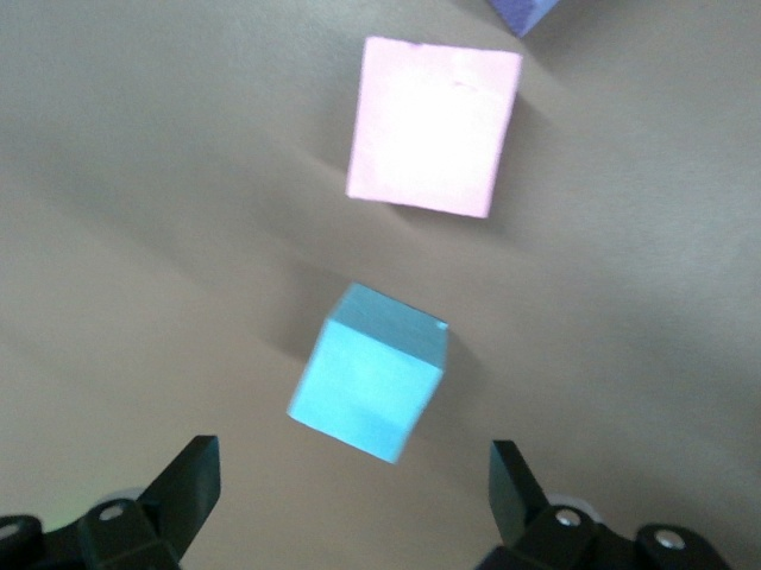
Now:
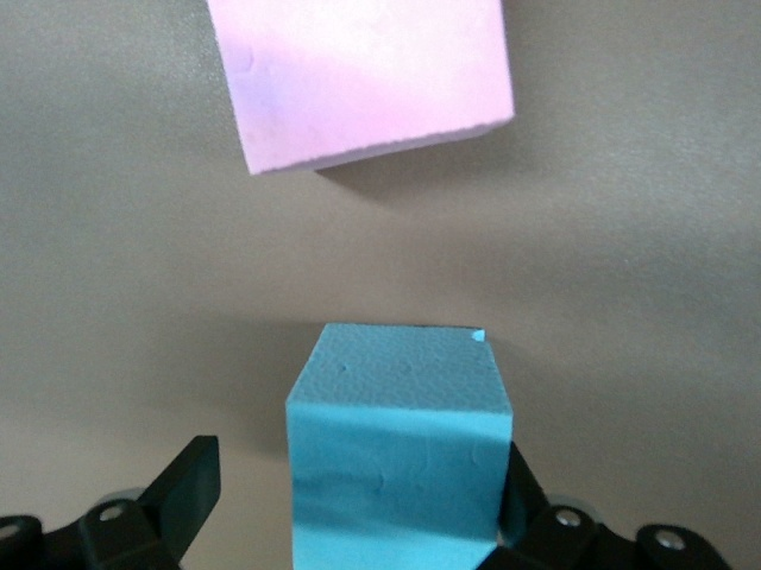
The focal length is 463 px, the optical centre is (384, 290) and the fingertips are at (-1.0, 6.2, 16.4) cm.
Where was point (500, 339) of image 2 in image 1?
[456, 333]
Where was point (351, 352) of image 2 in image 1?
[366, 305]
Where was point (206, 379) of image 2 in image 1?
[278, 290]
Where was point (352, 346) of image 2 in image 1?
[367, 302]
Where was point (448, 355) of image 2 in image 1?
[420, 329]
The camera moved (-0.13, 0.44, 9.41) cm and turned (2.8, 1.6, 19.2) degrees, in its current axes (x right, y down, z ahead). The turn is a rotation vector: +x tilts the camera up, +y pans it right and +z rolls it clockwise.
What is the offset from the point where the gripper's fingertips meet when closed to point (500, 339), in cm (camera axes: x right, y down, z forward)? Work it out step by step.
Match in image 1: (456, 333)
Lens distortion: small
Corrected for the turn = (456, 333) rotated by (-2.8, -1.6, -19.2) degrees = (457, 331)
Disparity in x = 457 - 500 = -43 px
Pixels from centre = 457 - 384 = 73 px
Depth = (focal length · move right - pixels from centre · move ahead) / disparity = (463 · (-0.13) - 73 · 9.41) / (-43) = (-60.19 - 686.93) / (-43) = -747.12 / (-43) = 17.4 cm
Right of the camera = (x - centre x) · depth / focal length = (500 - 384) · 17.4 / 463 = 4.4 cm
Down from the camera = (y - centre y) · depth / focal length = (339 - 290) · 17.4 / 463 = 1.8 cm
Offset = (right, down, depth) - fingertips = (4.4, 1.8, 17.4) - (-1.0, 6.2, 16.4) = (5.4, -4.4, 1.0) cm
Between the fingers? no
